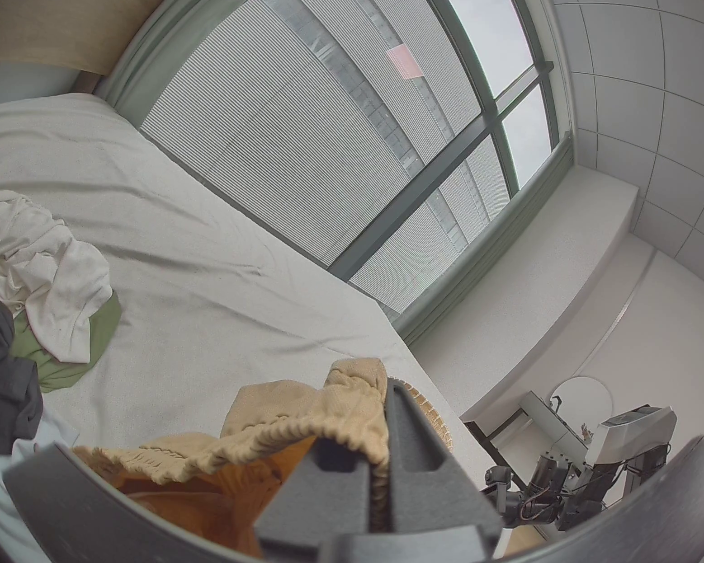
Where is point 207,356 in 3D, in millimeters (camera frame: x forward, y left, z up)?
(359, 245, -130)

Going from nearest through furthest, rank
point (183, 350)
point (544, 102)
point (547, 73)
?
point (183, 350) < point (547, 73) < point (544, 102)

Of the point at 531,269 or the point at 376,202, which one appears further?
the point at 531,269

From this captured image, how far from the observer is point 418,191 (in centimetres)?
137.9

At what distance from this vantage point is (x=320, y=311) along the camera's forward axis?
0.87m

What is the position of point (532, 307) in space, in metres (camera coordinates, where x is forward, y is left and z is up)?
(1.610, -1.484, -0.249)

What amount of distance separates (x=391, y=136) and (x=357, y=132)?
0.730 feet

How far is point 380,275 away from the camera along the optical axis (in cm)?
168.8

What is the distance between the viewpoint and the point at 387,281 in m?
1.75

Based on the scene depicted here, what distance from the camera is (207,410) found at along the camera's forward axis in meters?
0.29

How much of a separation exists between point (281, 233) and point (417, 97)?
3.739 ft

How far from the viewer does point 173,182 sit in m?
0.65

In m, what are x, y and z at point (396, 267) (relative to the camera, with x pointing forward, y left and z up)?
(1.698, -0.325, 0.101)

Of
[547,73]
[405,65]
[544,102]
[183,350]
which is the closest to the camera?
[183,350]

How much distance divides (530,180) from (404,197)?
1.33 m

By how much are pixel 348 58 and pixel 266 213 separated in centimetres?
91.5

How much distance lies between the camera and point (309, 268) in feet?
3.87

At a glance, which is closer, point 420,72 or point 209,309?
point 209,309

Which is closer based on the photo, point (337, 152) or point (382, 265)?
point (337, 152)

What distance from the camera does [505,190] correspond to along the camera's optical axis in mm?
1731

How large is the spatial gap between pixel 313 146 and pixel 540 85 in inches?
81.10

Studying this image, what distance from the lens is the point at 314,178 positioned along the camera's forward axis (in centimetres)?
119.1

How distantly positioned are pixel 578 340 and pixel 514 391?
2.751 ft
